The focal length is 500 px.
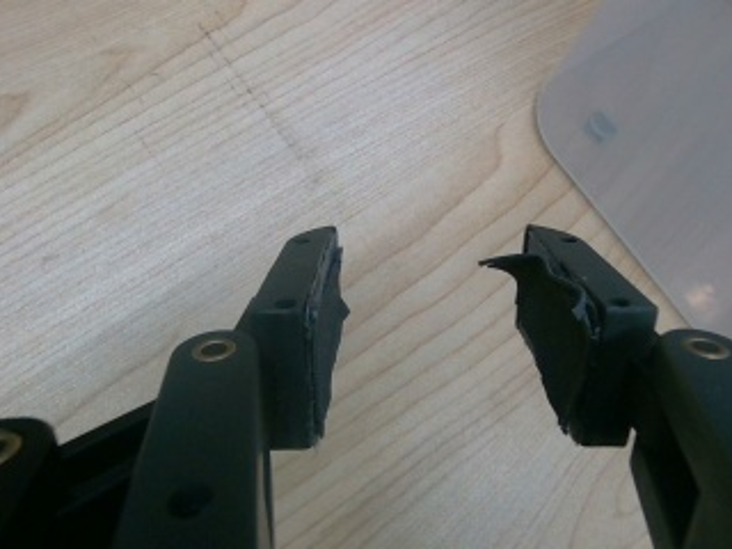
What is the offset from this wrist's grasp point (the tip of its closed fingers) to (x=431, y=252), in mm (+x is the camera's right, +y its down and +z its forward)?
(6, -15, 59)

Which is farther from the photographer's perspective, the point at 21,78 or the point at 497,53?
the point at 497,53

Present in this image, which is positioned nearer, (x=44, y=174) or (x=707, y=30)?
(x=44, y=174)

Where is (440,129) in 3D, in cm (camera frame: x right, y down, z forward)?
(2.8, -5.4, 18.4)

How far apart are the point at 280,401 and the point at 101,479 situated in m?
0.027

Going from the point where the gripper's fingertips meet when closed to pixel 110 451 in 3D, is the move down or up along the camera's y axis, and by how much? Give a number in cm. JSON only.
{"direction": "down", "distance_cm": 1.7}

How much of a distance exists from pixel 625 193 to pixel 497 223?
5.5 centimetres

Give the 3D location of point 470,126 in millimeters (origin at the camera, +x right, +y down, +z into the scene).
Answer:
(40, -56, 186)

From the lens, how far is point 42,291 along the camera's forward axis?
0.506 ft

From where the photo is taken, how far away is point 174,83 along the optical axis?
0.176 meters

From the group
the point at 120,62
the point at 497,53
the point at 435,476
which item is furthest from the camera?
the point at 497,53

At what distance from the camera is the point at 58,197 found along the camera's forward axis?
16.2 centimetres

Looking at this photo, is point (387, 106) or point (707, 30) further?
point (707, 30)

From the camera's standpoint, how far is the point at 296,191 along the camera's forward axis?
0.172 meters

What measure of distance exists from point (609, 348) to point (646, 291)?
0.389 feet

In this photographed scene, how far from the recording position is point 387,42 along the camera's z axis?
7.52 inches

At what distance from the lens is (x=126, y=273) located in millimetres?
158

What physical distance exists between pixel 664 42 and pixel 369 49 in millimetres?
131

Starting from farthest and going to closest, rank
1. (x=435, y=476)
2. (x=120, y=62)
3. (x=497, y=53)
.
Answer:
(x=497, y=53) > (x=120, y=62) > (x=435, y=476)

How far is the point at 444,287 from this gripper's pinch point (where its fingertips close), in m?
0.058

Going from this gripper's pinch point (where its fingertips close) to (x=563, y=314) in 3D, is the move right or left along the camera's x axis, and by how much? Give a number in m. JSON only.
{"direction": "right", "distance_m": 0.020}

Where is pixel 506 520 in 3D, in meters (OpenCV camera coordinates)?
(0.044, 0.077, 0.152)

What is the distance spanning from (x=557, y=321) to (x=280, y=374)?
0.051 meters

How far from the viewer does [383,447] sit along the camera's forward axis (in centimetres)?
15.4

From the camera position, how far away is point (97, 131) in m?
0.169

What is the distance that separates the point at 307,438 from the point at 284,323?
0.021 m

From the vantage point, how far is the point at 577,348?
0.083m
